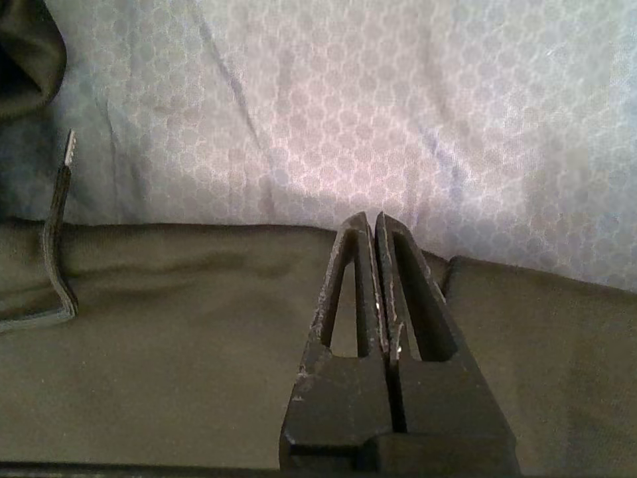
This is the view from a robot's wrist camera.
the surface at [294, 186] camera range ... 17.8 cm.
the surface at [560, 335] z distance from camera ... 14.3 cm.
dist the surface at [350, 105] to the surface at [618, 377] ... 13.7 cm.
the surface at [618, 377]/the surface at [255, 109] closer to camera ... The surface at [618, 377].
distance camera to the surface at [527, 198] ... 16.8 cm.
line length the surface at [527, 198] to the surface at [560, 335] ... 5.5 cm.
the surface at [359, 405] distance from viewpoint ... 7.3 cm.
